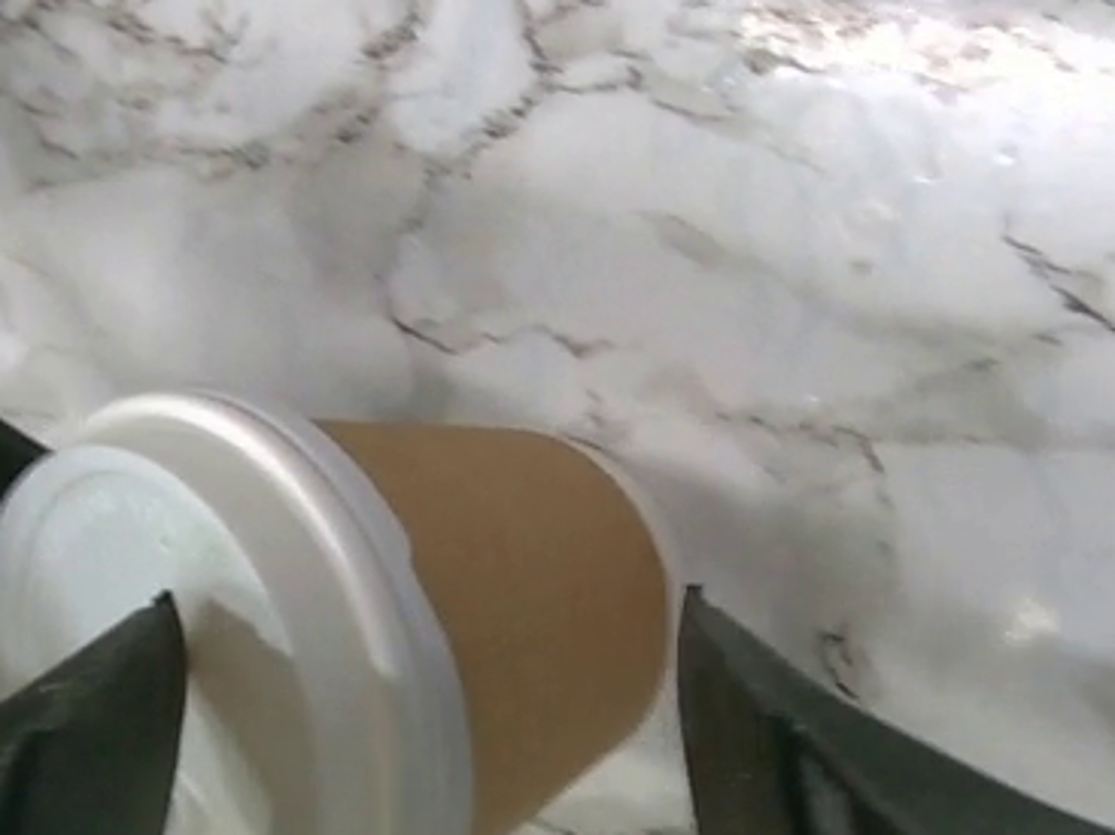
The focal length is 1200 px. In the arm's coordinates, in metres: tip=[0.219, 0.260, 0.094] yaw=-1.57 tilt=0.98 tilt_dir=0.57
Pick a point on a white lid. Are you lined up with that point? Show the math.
White lid: at (320, 824)
Where the gripper would land if lowered straight down: (430, 637)
Error right in the image ≈ -0.001 m
Error up in the image ≈ -0.019 m
Image right, in the arm's axes = (cos(yaw), sin(yaw)) = (cos(-1.57), sin(-1.57)) = (0.001, -1.000)
Image up, in the arm's axes = (-sin(yaw), cos(yaw)) = (1.000, 0.001)
Move = error right × image right + error up × image up = -0.001 × (0.001, -1.000) + (-0.019) × (1.000, 0.001) = (-0.019, 0.001) m
New position = tip + move = (0.219, 0.260) + (-0.019, 0.001) = (0.200, 0.261) m
Distance to move = √((-0.019)² + 0.001²) = 0.019 m
Lined up (within 0.02 m)? 0.019 < 0.02, so yes
